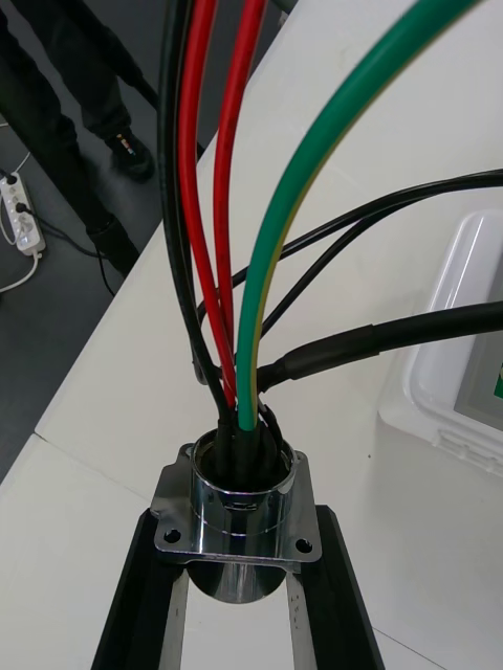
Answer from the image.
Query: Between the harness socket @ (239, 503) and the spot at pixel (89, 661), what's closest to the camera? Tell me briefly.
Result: The harness socket @ (239, 503).
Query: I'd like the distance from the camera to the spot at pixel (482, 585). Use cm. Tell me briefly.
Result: 28.0 cm from the camera.
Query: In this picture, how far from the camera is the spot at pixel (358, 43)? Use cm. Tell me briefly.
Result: The spot at pixel (358, 43) sits about 46.8 cm away.
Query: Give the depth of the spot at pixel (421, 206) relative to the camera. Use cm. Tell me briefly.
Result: 39.0 cm or so.
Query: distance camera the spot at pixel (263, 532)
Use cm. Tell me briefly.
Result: Approximately 9.8 cm.
